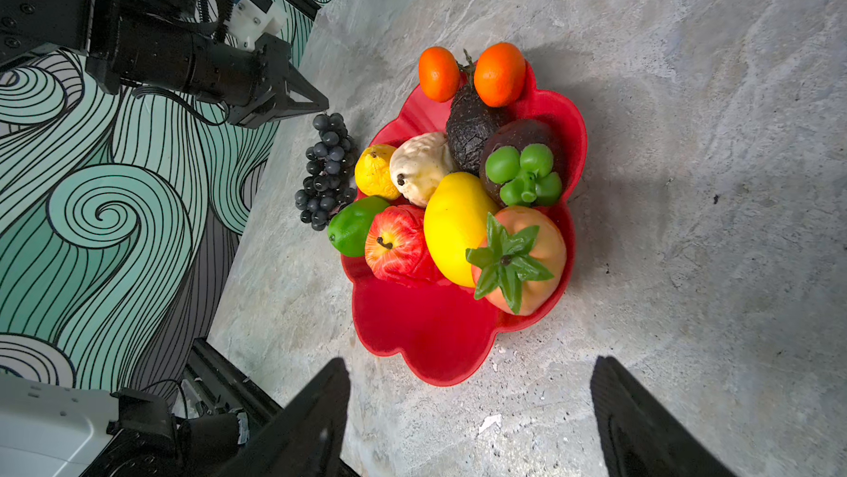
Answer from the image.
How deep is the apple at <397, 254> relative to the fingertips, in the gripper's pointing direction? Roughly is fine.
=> ~6 inches
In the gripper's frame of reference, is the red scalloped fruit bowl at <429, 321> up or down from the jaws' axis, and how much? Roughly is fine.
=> 5 inches down
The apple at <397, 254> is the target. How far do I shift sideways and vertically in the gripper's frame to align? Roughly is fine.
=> 2 inches to the left / 3 inches down
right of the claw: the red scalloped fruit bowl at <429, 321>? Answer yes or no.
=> No
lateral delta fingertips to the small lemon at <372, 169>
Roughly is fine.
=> 4 inches to the left
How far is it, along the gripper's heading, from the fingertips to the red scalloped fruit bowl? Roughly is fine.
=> ~5 inches
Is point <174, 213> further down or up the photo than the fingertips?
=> Up
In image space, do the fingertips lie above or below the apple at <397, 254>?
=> Below
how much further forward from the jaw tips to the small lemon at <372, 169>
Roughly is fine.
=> ~9 inches
